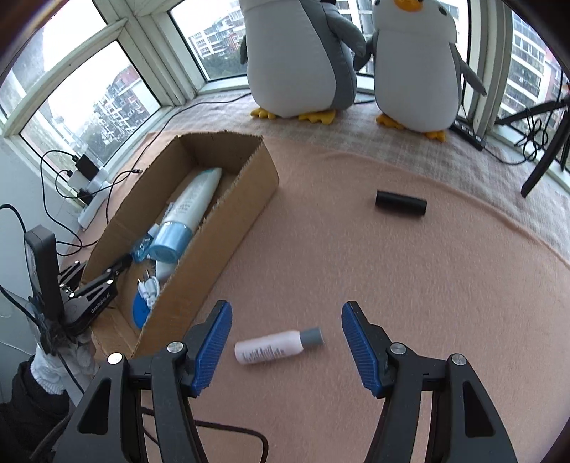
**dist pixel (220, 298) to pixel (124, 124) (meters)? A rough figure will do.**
~0.61 m

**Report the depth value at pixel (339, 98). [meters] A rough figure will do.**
~0.25 m

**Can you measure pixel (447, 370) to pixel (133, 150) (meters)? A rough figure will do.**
~0.70 m

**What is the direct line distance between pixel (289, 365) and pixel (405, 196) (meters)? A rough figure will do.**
~0.19 m

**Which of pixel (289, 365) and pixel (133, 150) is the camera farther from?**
pixel (133, 150)

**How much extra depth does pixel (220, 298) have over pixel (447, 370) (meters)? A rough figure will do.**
~0.15 m

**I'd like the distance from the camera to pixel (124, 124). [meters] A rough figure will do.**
~0.42 m

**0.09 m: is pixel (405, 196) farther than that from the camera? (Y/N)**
Y

